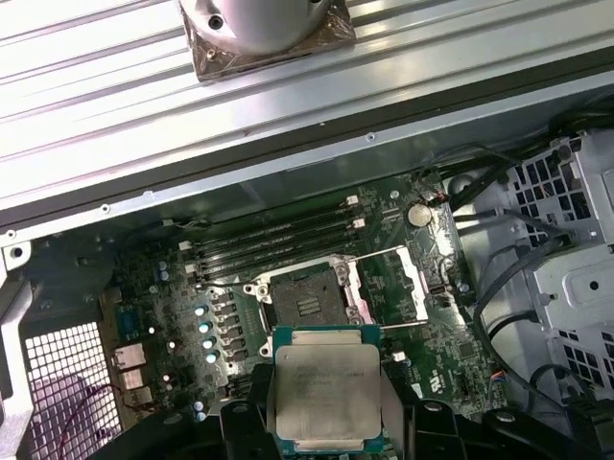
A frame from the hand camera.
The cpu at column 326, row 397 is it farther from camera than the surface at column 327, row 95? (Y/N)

N

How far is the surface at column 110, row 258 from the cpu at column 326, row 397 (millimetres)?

about 215 mm

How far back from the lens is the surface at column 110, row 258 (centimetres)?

about 29.1 cm

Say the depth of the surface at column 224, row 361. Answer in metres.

about 0.329 m

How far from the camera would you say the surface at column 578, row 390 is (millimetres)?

about 323 mm

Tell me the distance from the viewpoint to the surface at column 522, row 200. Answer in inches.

about 13.1 in

